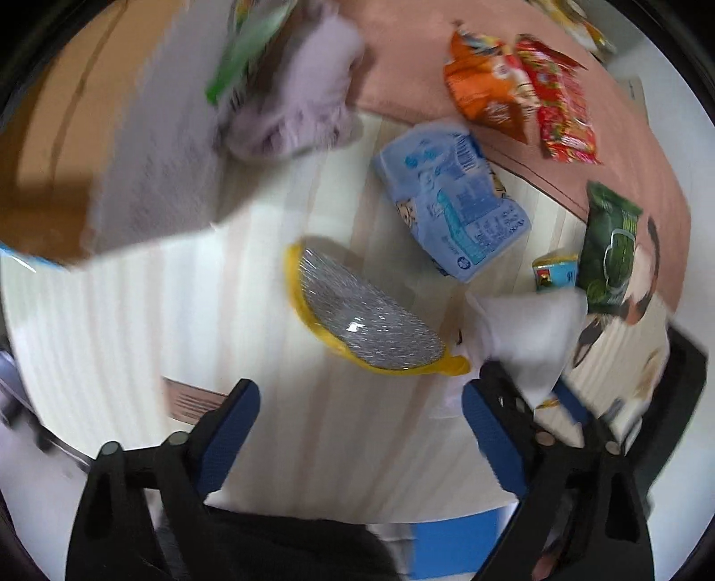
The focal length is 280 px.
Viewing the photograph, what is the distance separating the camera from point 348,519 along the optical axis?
270mm

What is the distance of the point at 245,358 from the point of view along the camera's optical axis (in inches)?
7.03

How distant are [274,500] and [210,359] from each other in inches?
7.56

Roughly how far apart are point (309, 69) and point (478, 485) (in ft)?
1.485

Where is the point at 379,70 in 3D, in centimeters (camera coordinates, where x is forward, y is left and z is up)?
(12.8, -1.3, 14.9)

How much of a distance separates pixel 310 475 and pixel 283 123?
11.16 inches

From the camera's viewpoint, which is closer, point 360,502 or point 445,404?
point 445,404

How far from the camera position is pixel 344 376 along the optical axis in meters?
0.195

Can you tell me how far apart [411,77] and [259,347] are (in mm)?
209

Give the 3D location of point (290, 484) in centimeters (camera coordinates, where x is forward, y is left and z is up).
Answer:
(23.0, 7.0, -18.5)

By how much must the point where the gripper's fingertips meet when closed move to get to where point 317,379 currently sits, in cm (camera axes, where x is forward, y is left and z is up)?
(6.2, 2.9, -2.0)

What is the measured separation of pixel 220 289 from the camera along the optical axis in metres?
0.161

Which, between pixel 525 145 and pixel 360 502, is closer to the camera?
pixel 525 145

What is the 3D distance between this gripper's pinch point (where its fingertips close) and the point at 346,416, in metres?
0.095

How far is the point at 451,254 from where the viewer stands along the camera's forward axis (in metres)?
0.148

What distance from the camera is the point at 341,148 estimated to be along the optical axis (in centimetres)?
14.4

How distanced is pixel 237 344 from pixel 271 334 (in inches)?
1.06

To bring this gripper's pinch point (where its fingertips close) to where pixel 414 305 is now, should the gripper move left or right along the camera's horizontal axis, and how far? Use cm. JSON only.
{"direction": "right", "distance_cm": 3.8}

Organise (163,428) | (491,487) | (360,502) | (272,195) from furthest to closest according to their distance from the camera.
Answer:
(491,487) → (360,502) → (163,428) → (272,195)

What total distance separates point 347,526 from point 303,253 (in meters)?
0.349

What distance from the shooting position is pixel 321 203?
15.4cm

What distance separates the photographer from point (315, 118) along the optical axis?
121 mm

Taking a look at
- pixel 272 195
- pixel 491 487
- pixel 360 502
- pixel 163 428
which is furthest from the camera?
pixel 491 487

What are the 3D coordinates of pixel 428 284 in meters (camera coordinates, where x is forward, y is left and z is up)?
(0.180, -0.047, 0.012)

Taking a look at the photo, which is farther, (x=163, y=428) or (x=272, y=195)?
(x=163, y=428)

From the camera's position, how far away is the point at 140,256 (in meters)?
0.143

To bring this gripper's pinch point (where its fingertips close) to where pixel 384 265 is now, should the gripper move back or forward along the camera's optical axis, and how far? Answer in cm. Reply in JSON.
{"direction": "forward", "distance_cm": 4.1}
